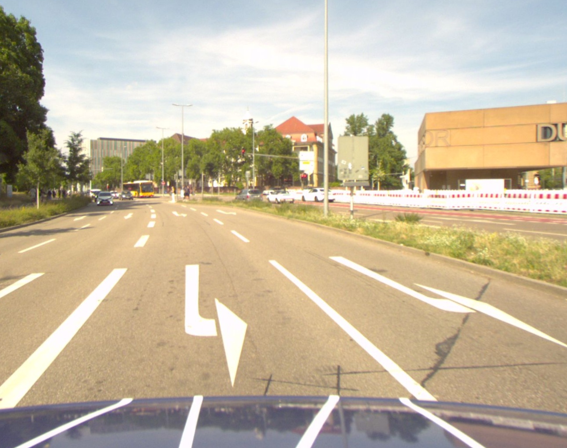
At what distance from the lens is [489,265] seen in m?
8.19

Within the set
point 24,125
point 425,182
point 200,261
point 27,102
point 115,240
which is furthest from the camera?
point 425,182

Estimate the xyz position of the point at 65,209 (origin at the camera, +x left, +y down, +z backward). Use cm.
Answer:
(1539, -97, -2558)

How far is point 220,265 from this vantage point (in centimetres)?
853

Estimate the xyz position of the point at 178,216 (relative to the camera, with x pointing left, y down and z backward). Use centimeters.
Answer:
(635, -43, -2301)

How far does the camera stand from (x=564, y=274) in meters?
7.85

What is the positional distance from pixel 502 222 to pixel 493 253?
34.1ft

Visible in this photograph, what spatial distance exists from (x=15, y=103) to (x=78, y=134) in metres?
5.96

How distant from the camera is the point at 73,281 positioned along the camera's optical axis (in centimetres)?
689

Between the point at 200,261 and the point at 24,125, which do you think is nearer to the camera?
the point at 200,261

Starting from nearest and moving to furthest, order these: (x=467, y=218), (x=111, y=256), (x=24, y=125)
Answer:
(x=111, y=256) → (x=467, y=218) → (x=24, y=125)

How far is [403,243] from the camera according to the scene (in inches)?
447

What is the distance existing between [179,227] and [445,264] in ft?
36.7

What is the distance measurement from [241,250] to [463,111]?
101 ft

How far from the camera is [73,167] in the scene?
3135 cm

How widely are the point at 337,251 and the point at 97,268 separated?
225 inches

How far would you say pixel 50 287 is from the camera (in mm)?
6381

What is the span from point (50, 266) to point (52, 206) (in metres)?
19.2

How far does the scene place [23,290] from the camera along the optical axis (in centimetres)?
620

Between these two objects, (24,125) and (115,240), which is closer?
(115,240)

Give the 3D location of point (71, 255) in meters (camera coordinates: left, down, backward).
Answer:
(5.61, 0.85, -9.71)

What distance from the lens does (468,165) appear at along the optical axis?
35.9 m

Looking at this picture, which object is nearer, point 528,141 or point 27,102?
point 27,102
